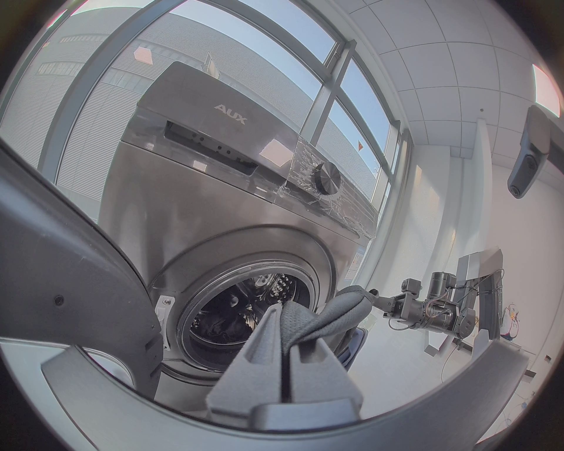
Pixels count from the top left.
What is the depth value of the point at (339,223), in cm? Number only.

32.1

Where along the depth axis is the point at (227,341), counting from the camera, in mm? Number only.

352

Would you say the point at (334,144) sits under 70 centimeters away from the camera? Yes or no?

No.

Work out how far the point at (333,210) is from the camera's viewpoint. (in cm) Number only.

29.1

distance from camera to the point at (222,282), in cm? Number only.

21.8

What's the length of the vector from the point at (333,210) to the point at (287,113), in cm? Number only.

109.7

